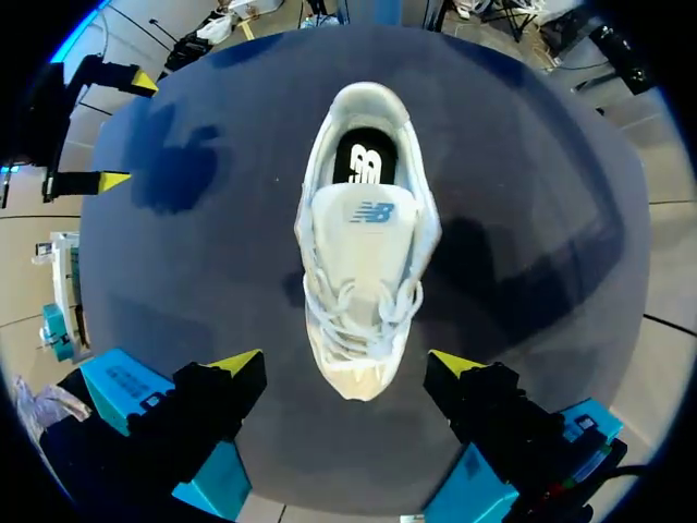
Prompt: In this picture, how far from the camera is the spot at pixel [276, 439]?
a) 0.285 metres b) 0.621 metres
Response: a

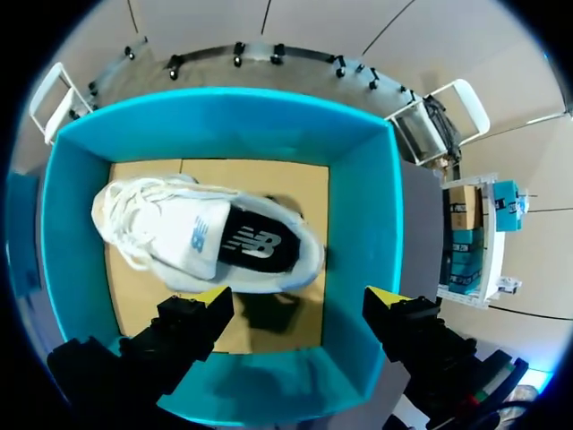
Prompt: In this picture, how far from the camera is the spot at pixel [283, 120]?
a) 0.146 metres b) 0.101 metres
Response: a

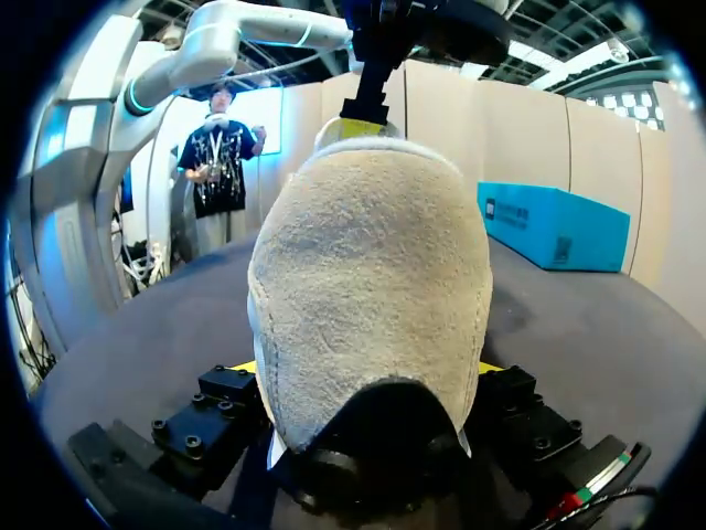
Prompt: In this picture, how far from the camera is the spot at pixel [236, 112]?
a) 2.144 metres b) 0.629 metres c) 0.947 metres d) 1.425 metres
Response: d

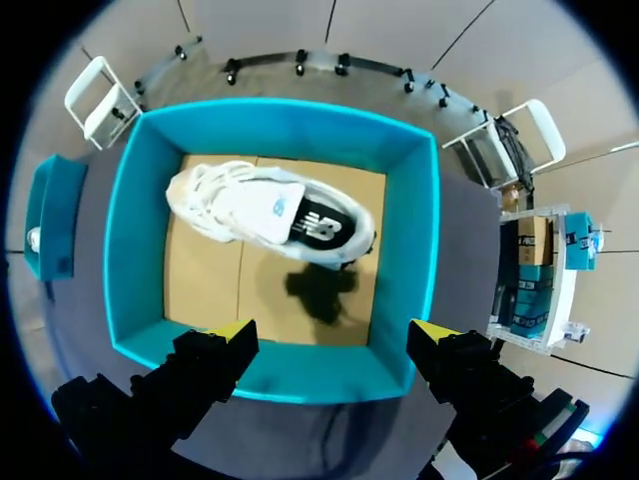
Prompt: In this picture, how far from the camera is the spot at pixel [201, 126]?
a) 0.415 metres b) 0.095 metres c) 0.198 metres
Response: c

